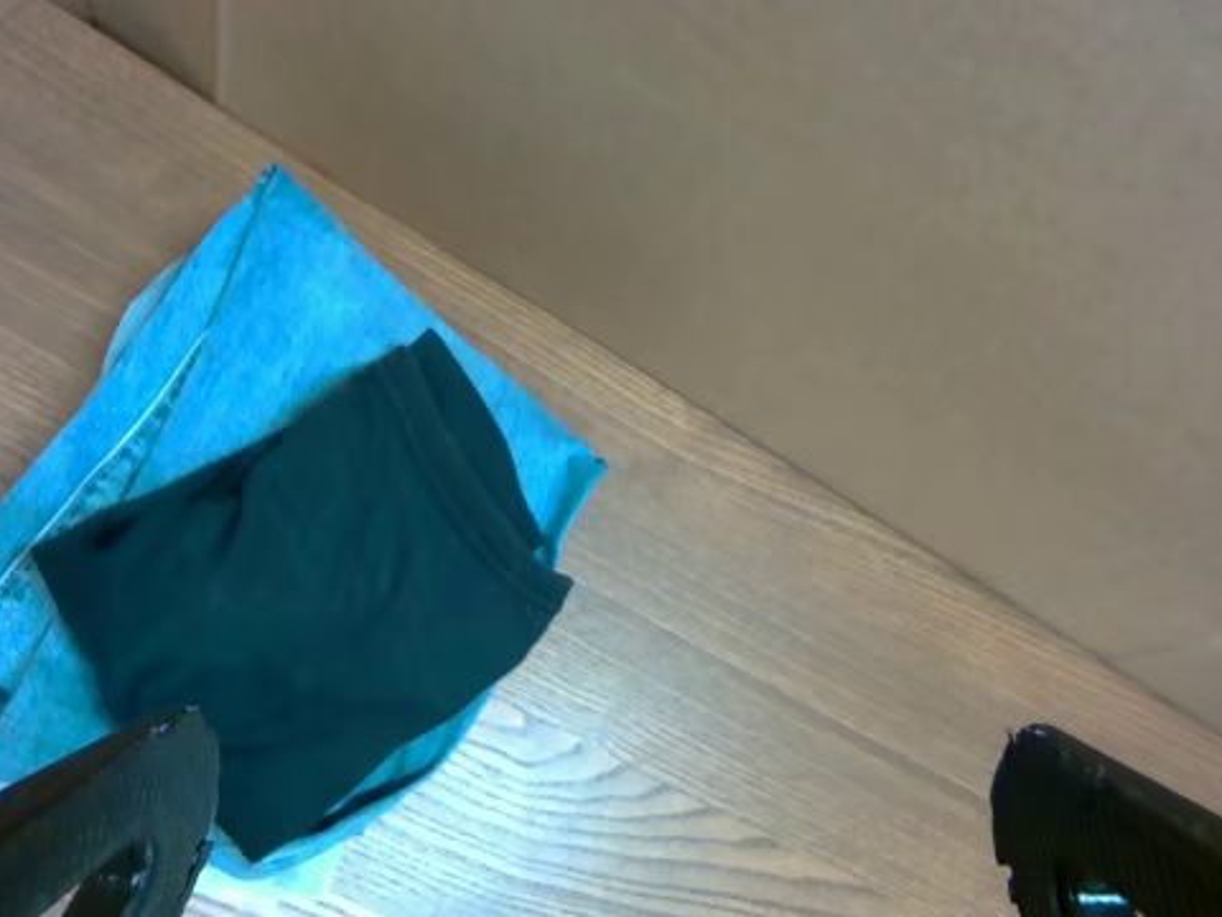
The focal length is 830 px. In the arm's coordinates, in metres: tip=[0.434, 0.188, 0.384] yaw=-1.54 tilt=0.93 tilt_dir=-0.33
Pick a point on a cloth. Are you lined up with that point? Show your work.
Cloth: pixel (311, 594)
Where the gripper would land, going straight down: (306, 782)
Offset right in the picture ≈ -0.010 m
Offset up in the picture ≈ 0.070 m
Picture right, in the arm's axes = (cos(yaw), sin(yaw)) = (cos(-1.54), sin(-1.54)) = (0.031, -1.000)
Picture up, in the arm's axes = (-sin(yaw), cos(yaw)) = (1.000, 0.031)
Move = offset right × picture right + offset up × picture up = -0.010 × (0.031, -1.000) + 0.070 × (1.000, 0.031) = (0.070, 0.012) m
Target = tip + move = (0.434, 0.188) + (0.070, 0.012) = (0.504, 0.200) m
Length of the move = √(0.070² + 0.012²) = 0.071 m
Lined up (within 0.02 m)? 0.071 ≥ 0.02, so no
